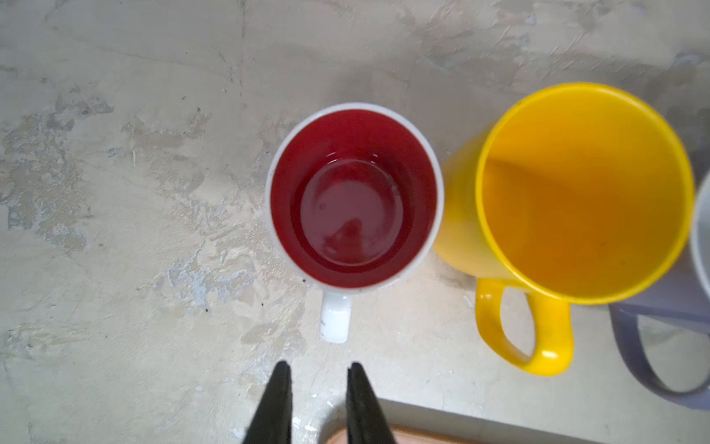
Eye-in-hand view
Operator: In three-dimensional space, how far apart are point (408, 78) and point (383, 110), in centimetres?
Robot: 10.6 cm.
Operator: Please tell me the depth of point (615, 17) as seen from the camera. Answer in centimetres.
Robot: 22.8 cm.
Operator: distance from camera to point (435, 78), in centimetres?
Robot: 22.2 cm.
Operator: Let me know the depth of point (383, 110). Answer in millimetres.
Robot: 135 mm.
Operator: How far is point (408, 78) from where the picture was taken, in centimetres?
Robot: 22.2 cm.
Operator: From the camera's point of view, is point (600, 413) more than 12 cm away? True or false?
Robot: True.
